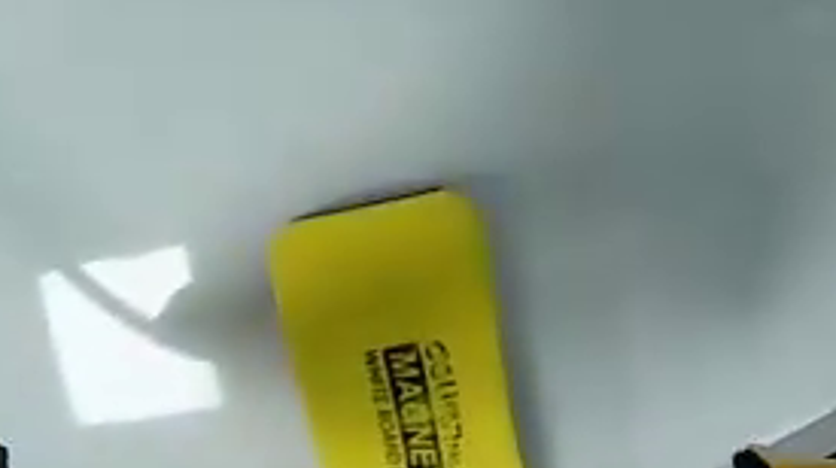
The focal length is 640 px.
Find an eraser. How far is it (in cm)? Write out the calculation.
Location: (399, 399)
Opposite edges: (309, 427), (509, 385)
Span in pixels = sqrt((509 - 309)^2 + (427 - 385)^2) = 204 px
Real span ≈ 4.7 cm
Distance from the camera = focal length * real span / span in pixels = 640 * 4.7 / 204 = 14.7 cm
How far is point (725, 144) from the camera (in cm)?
16.9
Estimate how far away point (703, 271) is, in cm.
16.9
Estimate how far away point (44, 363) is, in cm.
16.5
